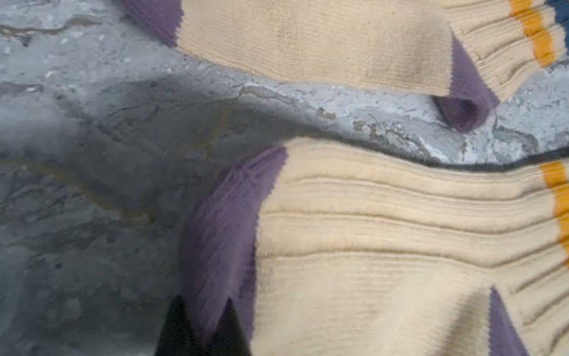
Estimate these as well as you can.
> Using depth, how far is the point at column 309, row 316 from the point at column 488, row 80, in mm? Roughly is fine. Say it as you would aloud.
one hundred eighteen millimetres
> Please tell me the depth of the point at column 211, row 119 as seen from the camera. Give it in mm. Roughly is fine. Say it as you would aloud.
one hundred thirty-six millimetres
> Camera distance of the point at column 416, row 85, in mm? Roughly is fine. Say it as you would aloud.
one hundred sixty-two millimetres
